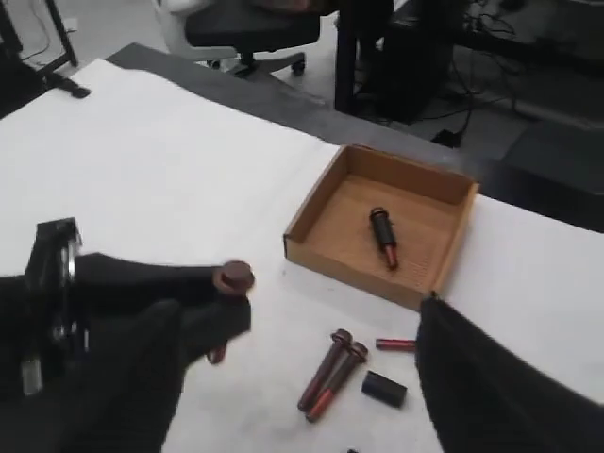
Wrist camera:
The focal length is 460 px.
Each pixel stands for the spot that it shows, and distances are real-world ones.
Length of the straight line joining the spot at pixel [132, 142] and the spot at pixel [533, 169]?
about 81.9 cm
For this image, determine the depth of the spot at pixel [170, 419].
about 10.8 cm
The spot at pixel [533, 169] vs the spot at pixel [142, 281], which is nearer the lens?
the spot at pixel [142, 281]
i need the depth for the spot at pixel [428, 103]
about 185.2 cm
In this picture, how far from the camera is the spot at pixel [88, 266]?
about 21.1 cm
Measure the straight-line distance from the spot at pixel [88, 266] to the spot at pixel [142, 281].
about 2.4 cm
